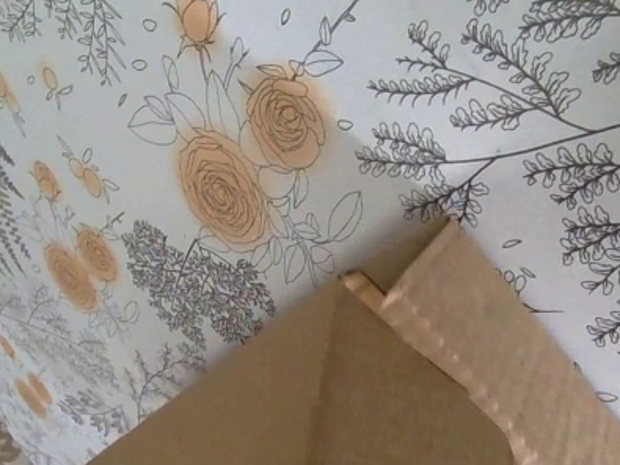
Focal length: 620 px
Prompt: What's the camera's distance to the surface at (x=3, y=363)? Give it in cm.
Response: Roughly 46.9 centimeters.

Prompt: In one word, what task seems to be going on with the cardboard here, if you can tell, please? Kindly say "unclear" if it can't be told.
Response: Unclear

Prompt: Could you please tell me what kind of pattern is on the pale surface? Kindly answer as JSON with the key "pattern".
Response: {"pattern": "floral and leafy line drawings"}

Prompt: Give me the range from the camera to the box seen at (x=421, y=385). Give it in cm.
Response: Roughly 13.7 centimeters.

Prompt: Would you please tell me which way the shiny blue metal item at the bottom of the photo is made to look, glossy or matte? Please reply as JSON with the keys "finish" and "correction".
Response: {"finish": "matte", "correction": "The item at the bottom is not blue metal; it is brown cardboard."}

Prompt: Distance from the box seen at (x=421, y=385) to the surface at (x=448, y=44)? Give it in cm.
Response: Roughly 7.4 centimeters.

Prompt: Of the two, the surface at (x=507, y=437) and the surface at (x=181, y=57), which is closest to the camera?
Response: The surface at (x=507, y=437).

